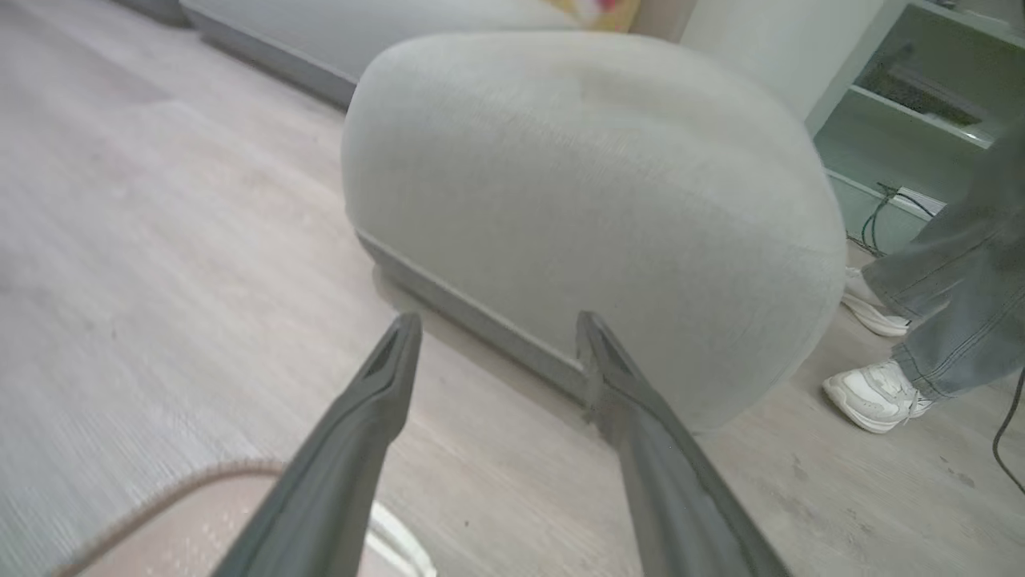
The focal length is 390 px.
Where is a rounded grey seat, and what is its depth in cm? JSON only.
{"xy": [593, 175], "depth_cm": 37.4}
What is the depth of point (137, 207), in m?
0.661
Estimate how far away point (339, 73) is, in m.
1.004
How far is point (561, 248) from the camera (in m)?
0.400
